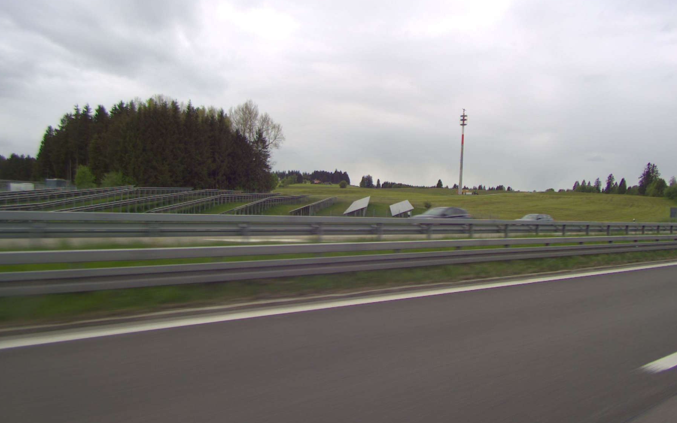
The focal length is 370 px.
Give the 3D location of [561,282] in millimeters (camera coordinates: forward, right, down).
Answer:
(8707, 5272, 1618)

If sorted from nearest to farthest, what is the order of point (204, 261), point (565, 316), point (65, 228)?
point (565, 316)
point (204, 261)
point (65, 228)

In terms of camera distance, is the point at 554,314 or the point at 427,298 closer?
the point at 554,314

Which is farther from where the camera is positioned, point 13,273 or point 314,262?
point 314,262

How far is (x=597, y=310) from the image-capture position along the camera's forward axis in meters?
6.10

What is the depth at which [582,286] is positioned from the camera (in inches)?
326

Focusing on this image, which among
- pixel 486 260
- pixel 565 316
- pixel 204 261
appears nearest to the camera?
pixel 565 316

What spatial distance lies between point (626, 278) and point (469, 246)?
3881mm

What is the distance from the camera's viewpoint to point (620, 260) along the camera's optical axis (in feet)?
41.7

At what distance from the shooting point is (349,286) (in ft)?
23.2

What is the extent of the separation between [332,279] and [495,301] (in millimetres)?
3002

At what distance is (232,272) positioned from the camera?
20.3 feet

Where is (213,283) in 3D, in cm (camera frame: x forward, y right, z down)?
(628, -213, 117)

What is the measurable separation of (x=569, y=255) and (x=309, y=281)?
920 cm

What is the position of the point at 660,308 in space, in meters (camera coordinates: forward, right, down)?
(6.33, 5.54, 1.61)

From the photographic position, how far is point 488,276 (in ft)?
29.4

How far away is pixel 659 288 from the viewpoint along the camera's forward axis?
26.8ft

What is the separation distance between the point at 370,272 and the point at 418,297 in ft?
3.80

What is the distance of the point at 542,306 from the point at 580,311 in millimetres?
557

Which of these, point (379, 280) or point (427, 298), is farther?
point (379, 280)

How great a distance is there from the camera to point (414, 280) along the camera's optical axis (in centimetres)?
788

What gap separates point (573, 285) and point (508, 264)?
1820 mm

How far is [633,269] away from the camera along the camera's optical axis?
11.3 metres
